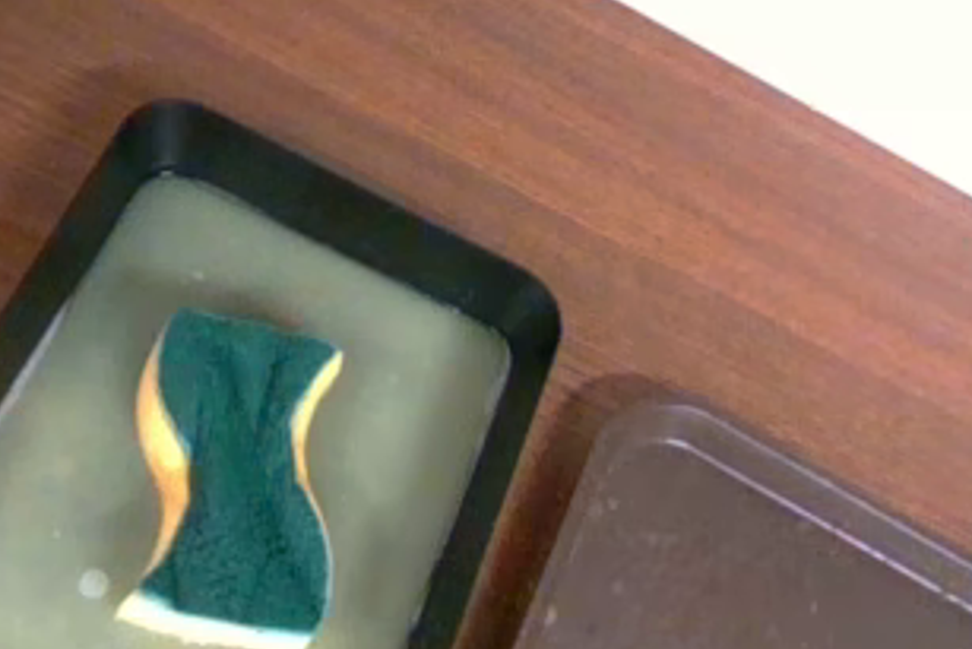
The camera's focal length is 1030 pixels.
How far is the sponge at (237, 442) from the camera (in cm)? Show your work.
True size ≈ 11.7 cm
Endpoints: (220, 645), (248, 320)
Size in the image = √((248 − 220)² + (645 − 320)²) = 326 px
Depth = focal length × true size ÷ size in the image = 1030 × 11.7 ÷ 326 = 37.0 cm
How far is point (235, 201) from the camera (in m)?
0.430
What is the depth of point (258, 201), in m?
0.429
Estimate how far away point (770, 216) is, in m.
0.527
